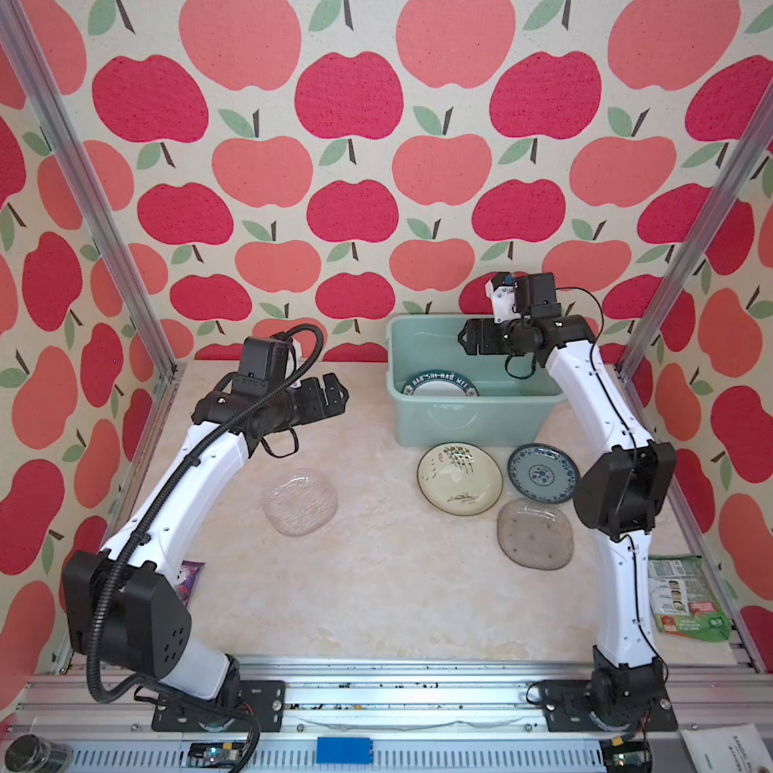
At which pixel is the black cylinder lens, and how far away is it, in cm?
(25, 753), 63.6 cm
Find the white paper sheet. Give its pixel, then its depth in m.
(724, 755), 0.699 m
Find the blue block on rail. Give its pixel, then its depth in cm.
(353, 749), 72.4 cm
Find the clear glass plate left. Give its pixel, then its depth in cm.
(299, 500), 99.4 cm
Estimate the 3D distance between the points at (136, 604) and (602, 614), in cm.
60.3
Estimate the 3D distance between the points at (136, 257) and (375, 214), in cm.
52.4
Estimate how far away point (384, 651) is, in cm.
80.8
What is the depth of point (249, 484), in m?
1.026
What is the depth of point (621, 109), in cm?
83.4
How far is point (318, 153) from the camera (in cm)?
88.8
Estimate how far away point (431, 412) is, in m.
1.085
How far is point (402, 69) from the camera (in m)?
0.798
